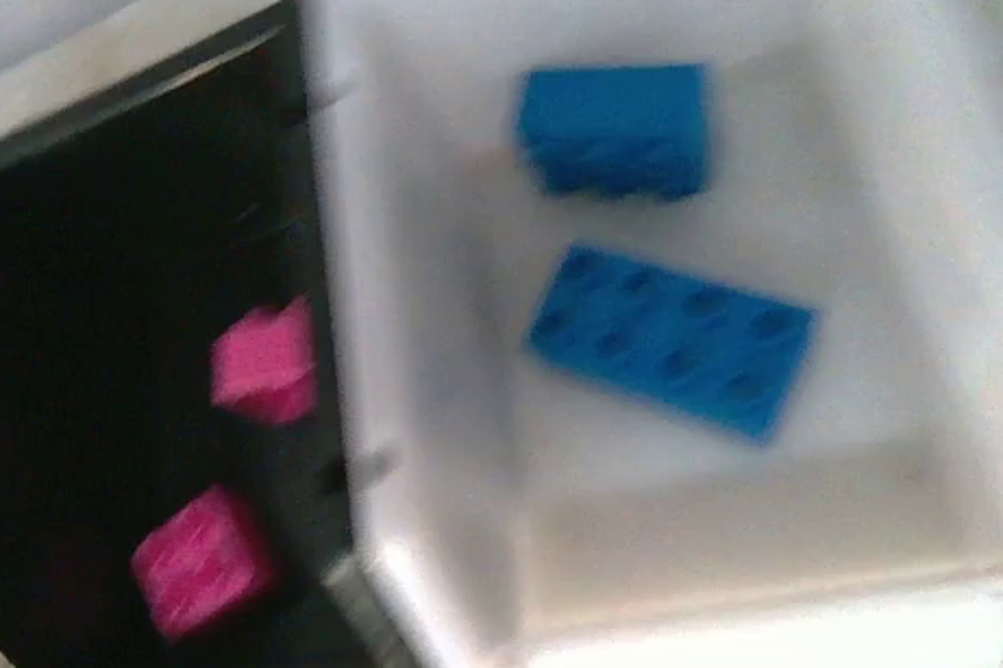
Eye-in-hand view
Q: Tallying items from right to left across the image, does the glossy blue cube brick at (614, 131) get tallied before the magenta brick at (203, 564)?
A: yes
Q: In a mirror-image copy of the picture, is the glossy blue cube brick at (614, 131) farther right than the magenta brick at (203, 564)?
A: no
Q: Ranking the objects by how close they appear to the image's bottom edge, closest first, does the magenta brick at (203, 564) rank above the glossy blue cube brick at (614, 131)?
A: yes
